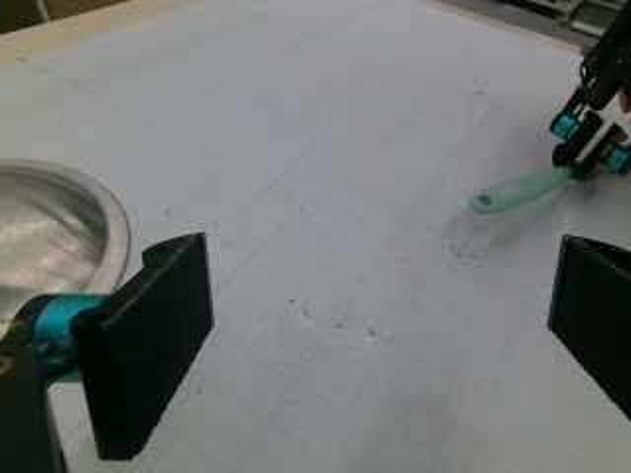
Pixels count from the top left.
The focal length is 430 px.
### How far is the spot at [588, 60] from me, looking through this camera?
a: 10.4 in
b: 16.4 in
a

### Tell me the distance from the camera to the spot at [247, 351].
a: 7.1 in
b: 3.7 in
c: 13.7 in
d: 26.5 in
a

### Tell me the distance from the viewpoint to the spot at [300, 162].
a: 6.0 in
b: 19.3 in
c: 10.8 in
d: 34.4 in
c

### How long would a straight line from the spot at [588, 60] to the spot at [131, 160] be?
a: 19.1 in
b: 11.5 in
c: 7.0 in
d: 4.2 in
b

### Determine whether the spot at [338, 324] or the spot at [119, 211] is closer to the camera.
a: the spot at [338, 324]
b: the spot at [119, 211]
a

### What depth does the camera see the spot at [357, 198] at?
a: 10.0 in
b: 21.2 in
c: 44.7 in
d: 94.2 in
a

### How far away does the spot at [131, 160] sit from the point where this was shot?
a: 21.5 in
b: 45.1 in
c: 4.9 in
d: 10.2 in
d

